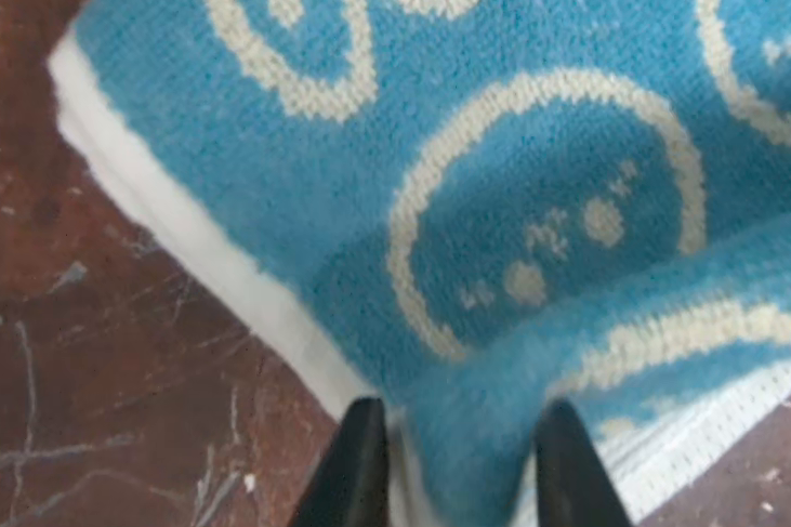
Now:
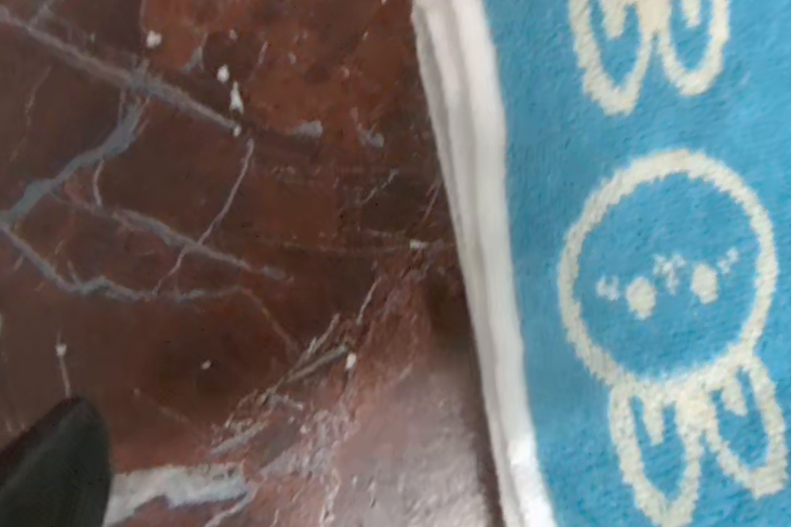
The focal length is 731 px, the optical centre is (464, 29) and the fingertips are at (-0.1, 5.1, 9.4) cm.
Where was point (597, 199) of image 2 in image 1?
[399, 213]
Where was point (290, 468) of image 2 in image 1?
out of view
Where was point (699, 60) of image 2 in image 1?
out of view
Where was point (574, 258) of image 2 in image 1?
[409, 286]
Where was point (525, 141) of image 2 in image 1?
[248, 218]
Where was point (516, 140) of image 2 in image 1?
[236, 223]
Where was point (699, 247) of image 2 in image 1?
[576, 183]
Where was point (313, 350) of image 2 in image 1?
[203, 491]
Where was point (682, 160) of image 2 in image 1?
[496, 99]
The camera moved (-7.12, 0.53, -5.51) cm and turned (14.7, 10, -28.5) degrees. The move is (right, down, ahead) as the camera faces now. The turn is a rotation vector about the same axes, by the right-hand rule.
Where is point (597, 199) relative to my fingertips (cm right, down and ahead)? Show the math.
In image 1: (399, 213)
Lens distortion: small
With the camera's turn undone = (399, 213) rotated by (-14.7, -10, 28.5) degrees = (115, 339)
Disparity in x = 115 − 597 = -482 px
Pixels from centre = 115 − 464 = -349 px
Depth = (focal length × move right − pixels from centre × move ahead) / disparity = (731 × (-7.12) − (-349) × (-5.51)) / (-482) = (-5204.72 − 1922.99) / (-482) = -7127.71 / (-482) = 14.8 cm
Right of the camera ≈ 2.7 cm
Down from the camera ≈ 3.2 cm
Offset = (right, down, depth) − fingertips = (2.7, 3.2, 14.8) − (-0.1, 5.1, 9.4) = (2.8, -1.9, 5.4) cm
Between the fingers? no
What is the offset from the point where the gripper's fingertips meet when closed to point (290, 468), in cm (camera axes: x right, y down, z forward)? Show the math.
In image 1: out of view, so can't triangulate
Estimated depth ≈ 14.7 cm
Right of the camera ≈ -3.5 cm
Down from the camera ≈ 8.3 cm
Offset = (right, down, depth) − fingertips = (-3.5, 8.3, 14.7) − (-0.1, 5.1, 9.4) = (-3.4, 3.2, 5.3) cm
Between the fingers? no
